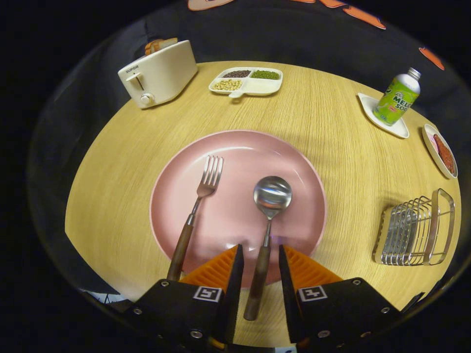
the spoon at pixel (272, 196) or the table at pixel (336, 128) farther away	the table
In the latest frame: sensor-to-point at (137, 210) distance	0.209 m
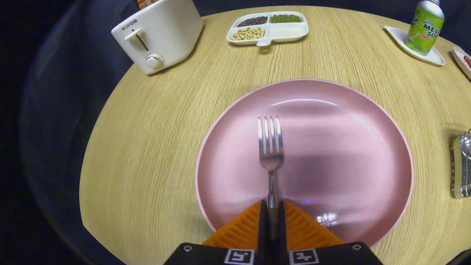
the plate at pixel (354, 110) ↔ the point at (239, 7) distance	0.624 m
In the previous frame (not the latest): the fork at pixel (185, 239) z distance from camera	0.149 m
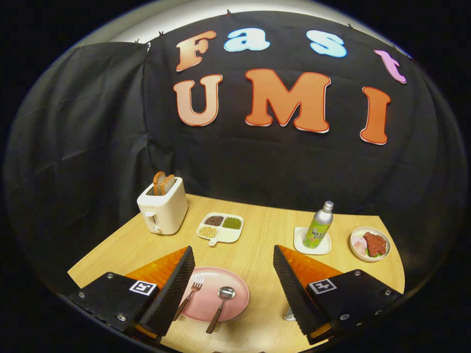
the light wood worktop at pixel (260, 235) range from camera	0.523 m
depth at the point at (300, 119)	0.577 m
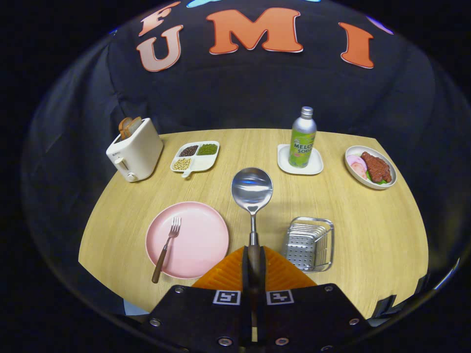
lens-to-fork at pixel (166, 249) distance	0.282 m
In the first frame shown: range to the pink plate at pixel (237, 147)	0.215 m
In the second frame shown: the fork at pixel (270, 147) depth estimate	0.171 m
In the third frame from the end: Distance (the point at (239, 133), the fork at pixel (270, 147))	0.038 m
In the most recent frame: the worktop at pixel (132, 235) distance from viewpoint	0.343 m
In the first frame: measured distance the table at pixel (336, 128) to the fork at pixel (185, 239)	0.292 m
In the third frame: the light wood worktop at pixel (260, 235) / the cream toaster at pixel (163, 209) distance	0.340 m
